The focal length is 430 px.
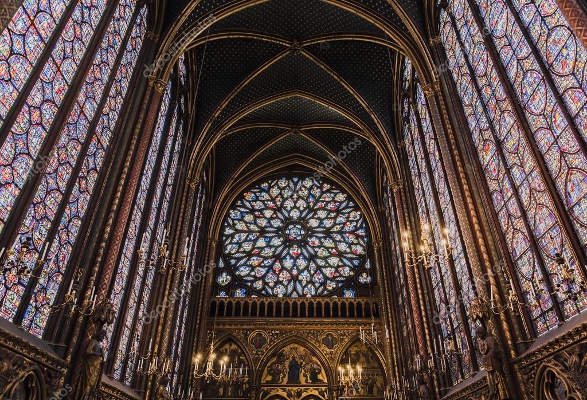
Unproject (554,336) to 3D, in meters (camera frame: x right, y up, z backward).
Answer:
(4.63, -2.41, -7.57)

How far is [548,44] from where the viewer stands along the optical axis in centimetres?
830

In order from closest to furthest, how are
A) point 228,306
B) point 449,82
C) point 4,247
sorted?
1. point 4,247
2. point 449,82
3. point 228,306

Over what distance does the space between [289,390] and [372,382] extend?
393cm

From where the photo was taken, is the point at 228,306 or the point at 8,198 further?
the point at 228,306

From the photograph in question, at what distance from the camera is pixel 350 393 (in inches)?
777

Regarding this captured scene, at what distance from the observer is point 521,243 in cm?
916

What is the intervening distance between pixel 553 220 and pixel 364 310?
14968 mm

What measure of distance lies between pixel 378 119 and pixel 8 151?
15477 millimetres

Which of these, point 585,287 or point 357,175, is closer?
point 585,287

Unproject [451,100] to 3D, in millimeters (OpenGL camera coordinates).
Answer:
(4675, 2944, -12656)

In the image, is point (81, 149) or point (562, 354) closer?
point (562, 354)

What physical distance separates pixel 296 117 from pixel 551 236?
16.6m

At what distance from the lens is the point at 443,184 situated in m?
13.6

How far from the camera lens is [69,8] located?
29.3 ft

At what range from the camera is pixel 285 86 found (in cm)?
2109

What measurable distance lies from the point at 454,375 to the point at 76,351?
403 inches

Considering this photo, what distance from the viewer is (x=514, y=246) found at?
945 centimetres

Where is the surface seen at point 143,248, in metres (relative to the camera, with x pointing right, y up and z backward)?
(-4.59, -1.49, -13.03)

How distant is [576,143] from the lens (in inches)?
292

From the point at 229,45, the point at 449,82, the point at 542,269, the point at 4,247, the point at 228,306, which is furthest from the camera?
the point at 228,306

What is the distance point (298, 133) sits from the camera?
23766 mm

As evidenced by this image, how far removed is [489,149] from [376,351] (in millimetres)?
13248
